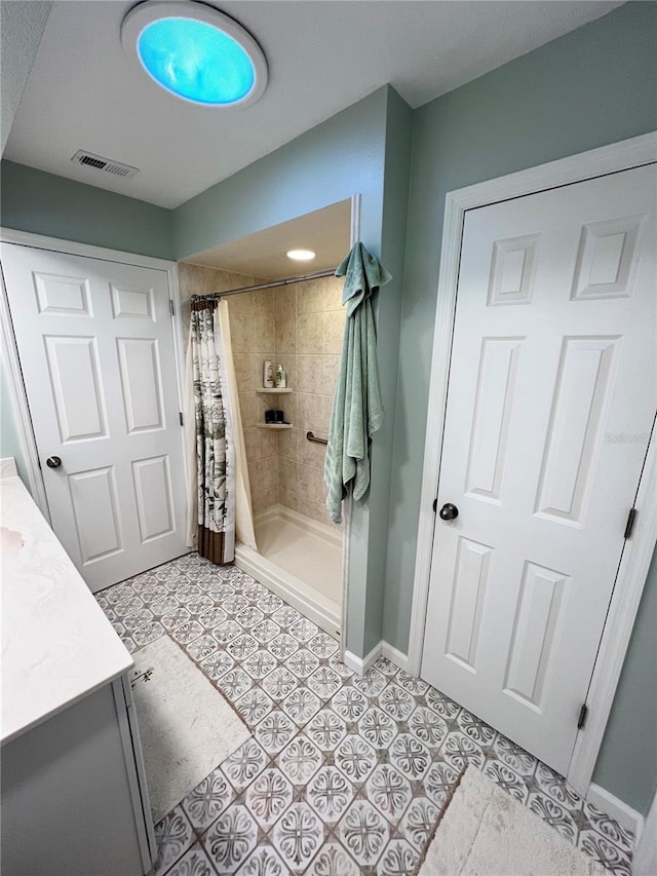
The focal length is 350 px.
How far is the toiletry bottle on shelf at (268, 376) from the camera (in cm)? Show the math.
Endpoints: (268, 360), (268, 389)
Physical size ≈ 24.4 cm
Size in pixels = 389 - 360 = 29 px
Distance = focal length × physical size / size in pixels = 350 × 24.4 / 29 = 294.5 cm
